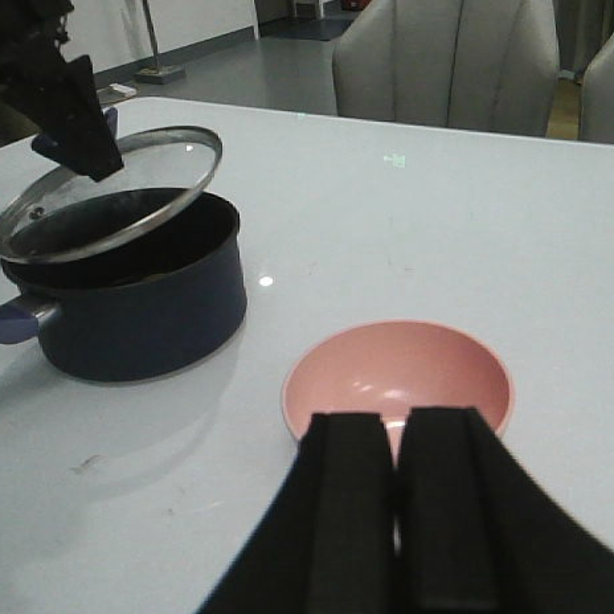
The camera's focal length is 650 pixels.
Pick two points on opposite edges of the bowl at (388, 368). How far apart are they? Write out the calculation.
True size: about 13.2 cm
Edge pixels: (283, 387), (512, 387)
Apparent size = 512 - 283 = 229 px
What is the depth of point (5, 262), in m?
0.466
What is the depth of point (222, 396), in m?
0.463
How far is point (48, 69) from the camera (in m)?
0.392
